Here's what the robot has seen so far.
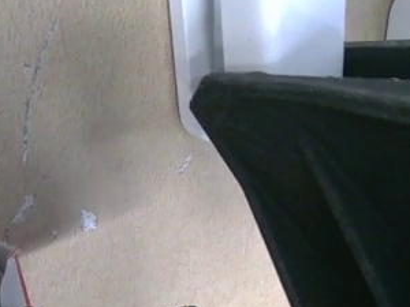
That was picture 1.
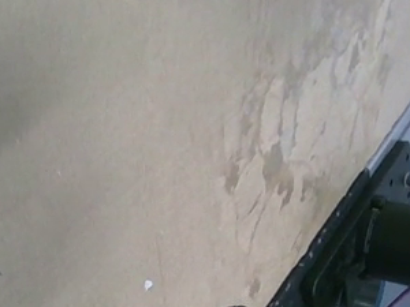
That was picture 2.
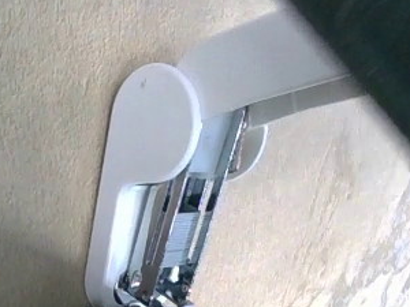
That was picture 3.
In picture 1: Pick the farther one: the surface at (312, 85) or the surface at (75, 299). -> surface at (75, 299)
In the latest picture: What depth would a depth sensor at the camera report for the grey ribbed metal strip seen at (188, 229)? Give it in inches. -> 5.6
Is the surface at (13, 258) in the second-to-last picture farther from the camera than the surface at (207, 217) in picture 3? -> yep
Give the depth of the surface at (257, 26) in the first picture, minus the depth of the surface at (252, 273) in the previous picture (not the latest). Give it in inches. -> -8.1
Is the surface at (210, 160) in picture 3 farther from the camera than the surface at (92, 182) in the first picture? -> nope
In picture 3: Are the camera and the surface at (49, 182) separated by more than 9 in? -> nope
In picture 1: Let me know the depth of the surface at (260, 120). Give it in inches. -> 5.4
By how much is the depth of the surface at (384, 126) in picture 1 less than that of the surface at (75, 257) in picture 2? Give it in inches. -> 4.5
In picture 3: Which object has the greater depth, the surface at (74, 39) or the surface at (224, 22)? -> surface at (224, 22)
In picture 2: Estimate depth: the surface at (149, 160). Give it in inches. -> 10.2
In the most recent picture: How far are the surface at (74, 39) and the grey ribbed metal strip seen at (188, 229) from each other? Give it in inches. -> 2.0
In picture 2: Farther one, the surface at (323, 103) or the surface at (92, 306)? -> surface at (323, 103)
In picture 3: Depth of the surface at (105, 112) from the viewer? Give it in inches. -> 5.4
